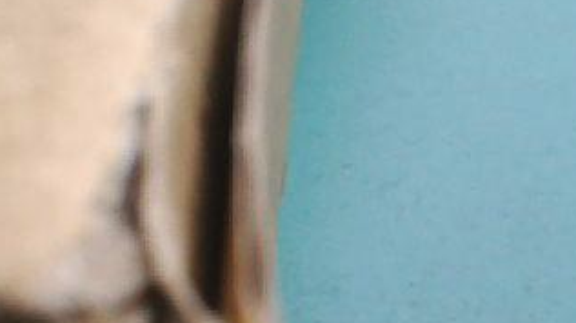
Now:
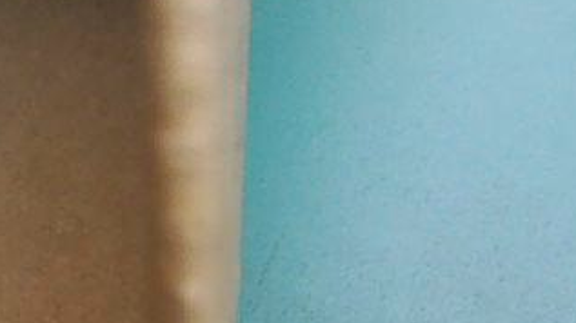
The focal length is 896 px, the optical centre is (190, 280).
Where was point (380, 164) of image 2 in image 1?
[347, 139]
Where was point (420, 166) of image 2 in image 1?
[412, 149]
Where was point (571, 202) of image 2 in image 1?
out of view
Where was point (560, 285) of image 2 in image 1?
out of view
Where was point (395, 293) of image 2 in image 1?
out of view
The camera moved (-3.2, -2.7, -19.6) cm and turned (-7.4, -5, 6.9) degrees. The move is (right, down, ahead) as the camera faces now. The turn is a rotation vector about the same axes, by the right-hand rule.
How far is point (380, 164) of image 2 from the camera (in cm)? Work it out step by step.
Same point in image 1: (347, 139)
Lens distortion: small
With the camera's turn undone = (347, 139) rotated by (7.4, 5, -6.9) degrees = (409, -10)
Disparity in y = -10 − 164 = -174 px
Pixels from centre = -10 − 280 = -290 px
Depth = (focal length × move down − pixels from centre × move ahead) / disparity = (896 × (-2.7) − (-290) × (-19.6)) / (-174) = (-2419.2 − 5684) / (-174) = -8103.2 / (-174) = 46.6 cm
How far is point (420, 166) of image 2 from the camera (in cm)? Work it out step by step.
Same point in image 1: (412, 149)
Lens distortion: small
With the camera's turn undone = (412, 149) rotated by (7.4, 5, -6.9) degrees = (479, -9)
Disparity in y = -9 − 166 = -175 px
Pixels from centre = -9 − 280 = -289 px
Depth = (focal length × move down − pixels from centre × move ahead) / disparity = (896 × (-2.7) − (-289) × (-19.6)) / (-175) = (-2419.2 − 5664.4) / (-175) = -8083.6 / (-175) = 46.2 cm
